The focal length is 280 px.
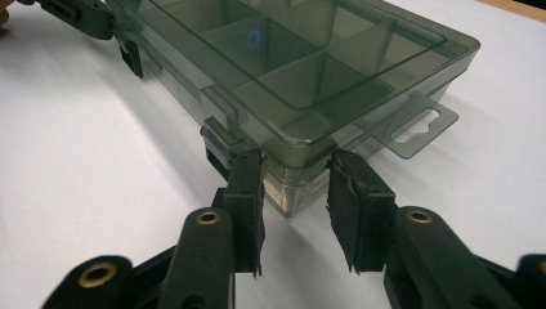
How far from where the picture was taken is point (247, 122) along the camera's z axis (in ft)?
0.317

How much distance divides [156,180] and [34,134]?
0.087 m

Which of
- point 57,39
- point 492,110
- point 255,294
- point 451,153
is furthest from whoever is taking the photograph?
point 57,39

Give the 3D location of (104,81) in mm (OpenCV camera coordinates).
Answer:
(-119, -52, 197)

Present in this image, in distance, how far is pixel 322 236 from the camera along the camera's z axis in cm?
12.9

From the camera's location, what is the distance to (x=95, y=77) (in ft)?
0.655

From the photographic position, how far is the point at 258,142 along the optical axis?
97mm

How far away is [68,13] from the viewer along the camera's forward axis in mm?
178

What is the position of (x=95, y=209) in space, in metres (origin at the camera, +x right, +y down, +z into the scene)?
(-0.085, 0.026, 0.134)

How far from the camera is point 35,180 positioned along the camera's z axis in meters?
0.144

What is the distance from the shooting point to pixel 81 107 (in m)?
0.180

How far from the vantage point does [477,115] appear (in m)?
0.183

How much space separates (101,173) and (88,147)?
23 mm

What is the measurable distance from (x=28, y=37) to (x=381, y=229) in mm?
305

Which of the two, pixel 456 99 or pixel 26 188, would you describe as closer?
pixel 26 188

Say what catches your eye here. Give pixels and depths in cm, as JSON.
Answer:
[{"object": "latch", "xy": [219, 138], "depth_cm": 10.4}]

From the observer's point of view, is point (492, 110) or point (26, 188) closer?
point (26, 188)

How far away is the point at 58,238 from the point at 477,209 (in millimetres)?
200
